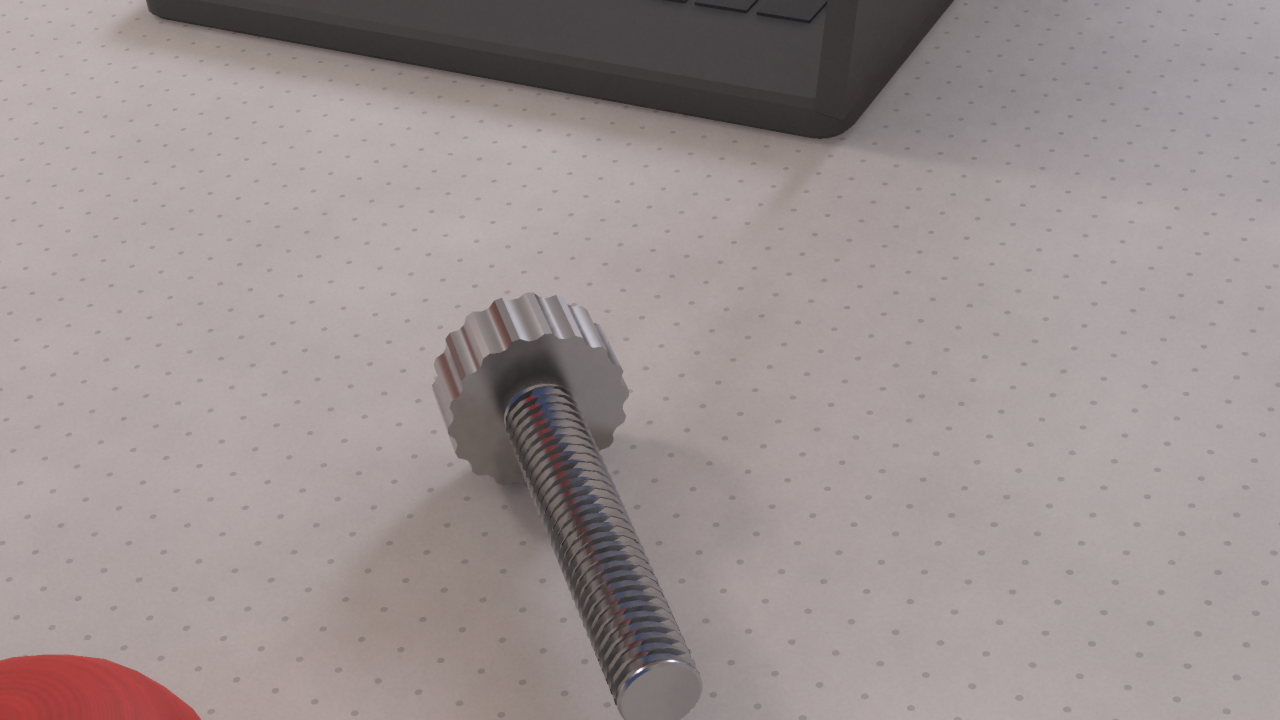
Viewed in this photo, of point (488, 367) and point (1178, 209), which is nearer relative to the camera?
point (488, 367)

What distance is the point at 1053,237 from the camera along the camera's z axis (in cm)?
49.6

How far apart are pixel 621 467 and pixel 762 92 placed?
140 millimetres

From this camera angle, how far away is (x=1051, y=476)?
427 millimetres

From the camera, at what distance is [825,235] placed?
0.51 meters

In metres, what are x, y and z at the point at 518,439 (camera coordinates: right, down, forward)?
(-0.024, 0.016, 0.417)

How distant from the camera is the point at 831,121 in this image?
53.7 cm

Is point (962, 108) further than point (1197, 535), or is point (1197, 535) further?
point (962, 108)

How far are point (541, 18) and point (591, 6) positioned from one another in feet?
0.05

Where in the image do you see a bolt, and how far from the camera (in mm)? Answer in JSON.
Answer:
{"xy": [542, 424], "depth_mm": 412}

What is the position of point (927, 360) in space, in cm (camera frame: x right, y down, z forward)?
(6.4, 0.0, 46.2)

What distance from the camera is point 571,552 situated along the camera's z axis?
1.267 ft

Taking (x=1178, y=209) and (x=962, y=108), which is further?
(x=962, y=108)

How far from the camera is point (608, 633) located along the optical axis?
14.48 inches

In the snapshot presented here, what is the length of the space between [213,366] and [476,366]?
0.09 m

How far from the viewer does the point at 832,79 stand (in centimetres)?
52.6

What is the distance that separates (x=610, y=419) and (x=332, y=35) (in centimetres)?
21.3

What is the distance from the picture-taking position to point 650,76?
55.4 centimetres
